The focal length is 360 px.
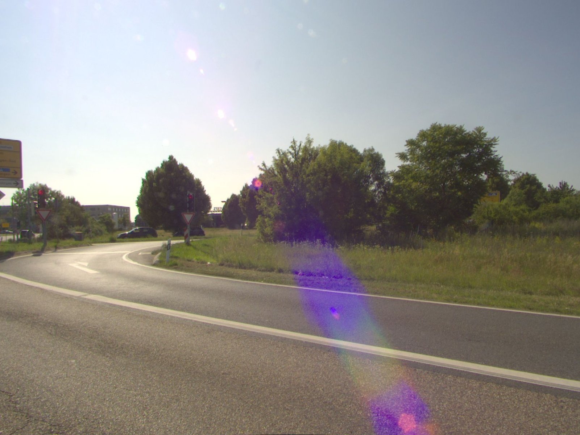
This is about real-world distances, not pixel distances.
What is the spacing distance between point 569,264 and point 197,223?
148 feet

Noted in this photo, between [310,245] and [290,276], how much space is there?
8.15m

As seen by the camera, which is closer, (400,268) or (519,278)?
(519,278)

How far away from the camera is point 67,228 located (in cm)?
6340

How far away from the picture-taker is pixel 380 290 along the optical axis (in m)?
8.64

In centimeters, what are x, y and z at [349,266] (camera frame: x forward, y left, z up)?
(1180, -197, -158)

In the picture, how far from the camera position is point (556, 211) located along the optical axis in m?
45.4

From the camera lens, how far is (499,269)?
429 inches

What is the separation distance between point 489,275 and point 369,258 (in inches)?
184

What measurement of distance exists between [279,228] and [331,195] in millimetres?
4012

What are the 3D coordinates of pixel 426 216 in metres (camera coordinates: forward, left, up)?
(27.91, -10.73, 0.10)

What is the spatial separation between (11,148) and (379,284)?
23.0m

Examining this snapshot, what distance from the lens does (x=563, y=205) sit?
46.5 m

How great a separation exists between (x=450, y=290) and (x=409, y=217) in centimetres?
2012

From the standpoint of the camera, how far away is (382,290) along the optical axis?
8.64m

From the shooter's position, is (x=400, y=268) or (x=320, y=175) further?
(x=320, y=175)

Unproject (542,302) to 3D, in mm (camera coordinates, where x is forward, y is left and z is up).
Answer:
(7211, -5131, -1656)

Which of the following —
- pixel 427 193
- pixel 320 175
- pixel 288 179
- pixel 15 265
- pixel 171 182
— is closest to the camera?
pixel 15 265

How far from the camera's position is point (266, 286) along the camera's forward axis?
9.10 meters

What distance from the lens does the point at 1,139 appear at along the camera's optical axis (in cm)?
2099

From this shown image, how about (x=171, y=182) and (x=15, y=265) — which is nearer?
(x=15, y=265)

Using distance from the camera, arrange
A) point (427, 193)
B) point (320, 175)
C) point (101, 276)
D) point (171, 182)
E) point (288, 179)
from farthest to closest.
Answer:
point (171, 182) > point (427, 193) > point (288, 179) > point (320, 175) > point (101, 276)

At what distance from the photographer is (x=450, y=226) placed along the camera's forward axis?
28.2 meters
